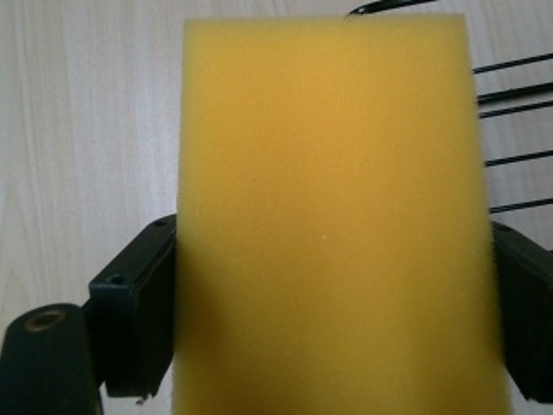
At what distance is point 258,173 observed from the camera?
77 millimetres

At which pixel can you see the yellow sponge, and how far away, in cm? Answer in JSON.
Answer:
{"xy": [329, 208], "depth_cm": 7.5}

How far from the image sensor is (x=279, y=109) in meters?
0.078

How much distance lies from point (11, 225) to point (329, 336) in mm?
191

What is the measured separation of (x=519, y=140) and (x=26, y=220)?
0.791ft

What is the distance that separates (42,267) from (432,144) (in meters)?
0.192

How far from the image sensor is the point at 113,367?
6.8 centimetres

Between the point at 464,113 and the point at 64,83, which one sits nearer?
the point at 464,113

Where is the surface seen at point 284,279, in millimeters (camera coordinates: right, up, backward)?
(2, -14, -74)

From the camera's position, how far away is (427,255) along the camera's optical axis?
0.239ft

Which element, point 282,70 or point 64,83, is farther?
point 64,83

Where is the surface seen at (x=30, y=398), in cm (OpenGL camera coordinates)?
(-3.1, -2.4, -4.8)

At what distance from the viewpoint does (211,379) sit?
2.91 inches

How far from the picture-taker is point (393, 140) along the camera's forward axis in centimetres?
7.5

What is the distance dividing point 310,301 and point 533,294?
40 millimetres

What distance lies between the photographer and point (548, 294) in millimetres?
62

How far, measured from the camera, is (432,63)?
0.253 ft

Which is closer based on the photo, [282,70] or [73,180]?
[282,70]
